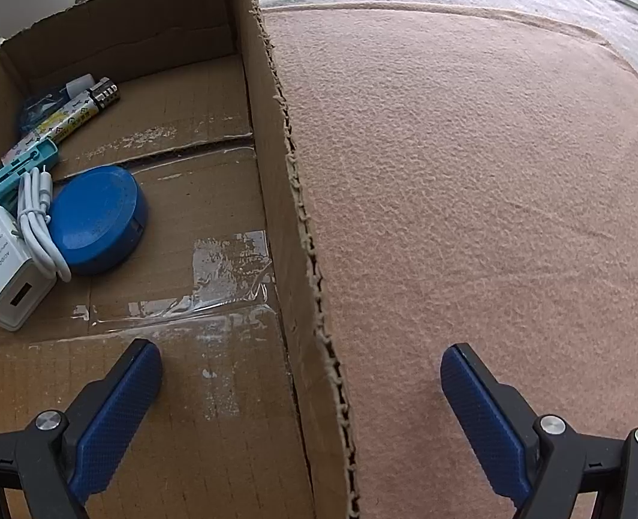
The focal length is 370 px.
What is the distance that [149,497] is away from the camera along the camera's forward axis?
96mm

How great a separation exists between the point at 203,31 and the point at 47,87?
11.4 centimetres

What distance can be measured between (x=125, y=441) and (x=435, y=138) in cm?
17.8

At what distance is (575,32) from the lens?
0.249 m

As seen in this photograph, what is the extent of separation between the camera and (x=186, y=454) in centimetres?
10.3

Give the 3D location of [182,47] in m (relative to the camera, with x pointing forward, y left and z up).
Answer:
(0.185, 0.080, 0.127)

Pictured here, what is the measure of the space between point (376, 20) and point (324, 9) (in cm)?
4.2

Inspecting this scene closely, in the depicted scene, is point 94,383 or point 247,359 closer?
point 94,383

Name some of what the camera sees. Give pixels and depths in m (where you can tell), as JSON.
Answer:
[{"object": "cardboard box", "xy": [286, 162], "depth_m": 0.080}, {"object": "blue round case", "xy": [98, 228], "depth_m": 0.128}, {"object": "white charger", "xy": [5, 270], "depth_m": 0.109}, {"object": "teal clip", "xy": [11, 180], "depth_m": 0.132}, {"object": "white cable", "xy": [38, 222]}]

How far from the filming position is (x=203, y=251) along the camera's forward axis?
138 millimetres

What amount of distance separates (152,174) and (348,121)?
9.8 cm

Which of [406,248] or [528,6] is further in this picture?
[528,6]

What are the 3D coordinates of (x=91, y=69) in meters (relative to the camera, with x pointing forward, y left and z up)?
(0.178, 0.141, 0.118)

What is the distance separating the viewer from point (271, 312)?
125 millimetres

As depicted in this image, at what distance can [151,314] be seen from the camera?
126 millimetres

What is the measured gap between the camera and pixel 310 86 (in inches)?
7.44

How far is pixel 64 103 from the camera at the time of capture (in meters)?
0.172

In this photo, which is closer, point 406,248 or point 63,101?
point 406,248
